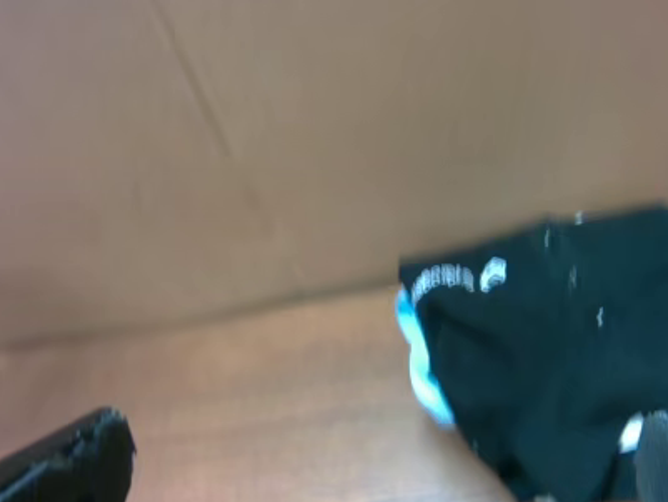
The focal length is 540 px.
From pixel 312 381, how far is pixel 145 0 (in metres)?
0.404

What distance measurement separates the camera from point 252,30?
16.48 inches

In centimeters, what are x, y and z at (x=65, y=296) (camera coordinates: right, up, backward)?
(-32.1, -5.4, -68.3)

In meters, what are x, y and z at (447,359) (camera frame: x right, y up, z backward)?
(0.085, -0.081, -0.399)

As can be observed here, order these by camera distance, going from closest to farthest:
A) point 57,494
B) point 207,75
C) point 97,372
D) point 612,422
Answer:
1. point 57,494
2. point 612,422
3. point 207,75
4. point 97,372

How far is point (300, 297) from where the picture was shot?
0.702 metres

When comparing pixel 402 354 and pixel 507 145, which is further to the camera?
pixel 402 354

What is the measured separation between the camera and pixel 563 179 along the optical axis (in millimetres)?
549

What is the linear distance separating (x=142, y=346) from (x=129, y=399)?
0.253 feet

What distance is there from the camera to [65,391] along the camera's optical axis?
2.297 ft

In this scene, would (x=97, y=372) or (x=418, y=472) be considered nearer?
(x=418, y=472)

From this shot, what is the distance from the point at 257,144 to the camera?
1.662 feet

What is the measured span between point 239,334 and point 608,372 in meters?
0.450

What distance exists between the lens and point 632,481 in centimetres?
35.3

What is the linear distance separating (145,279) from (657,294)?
21.23 inches

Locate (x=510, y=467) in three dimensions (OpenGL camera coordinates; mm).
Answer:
(138, -169, -412)

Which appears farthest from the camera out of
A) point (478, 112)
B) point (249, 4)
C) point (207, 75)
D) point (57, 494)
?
point (478, 112)

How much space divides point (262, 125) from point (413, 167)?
0.153m

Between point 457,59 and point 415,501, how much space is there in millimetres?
392

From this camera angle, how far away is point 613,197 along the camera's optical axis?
571mm

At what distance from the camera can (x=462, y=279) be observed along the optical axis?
0.445 meters

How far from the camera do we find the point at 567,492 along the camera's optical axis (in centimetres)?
34.2

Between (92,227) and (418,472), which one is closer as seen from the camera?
(418,472)
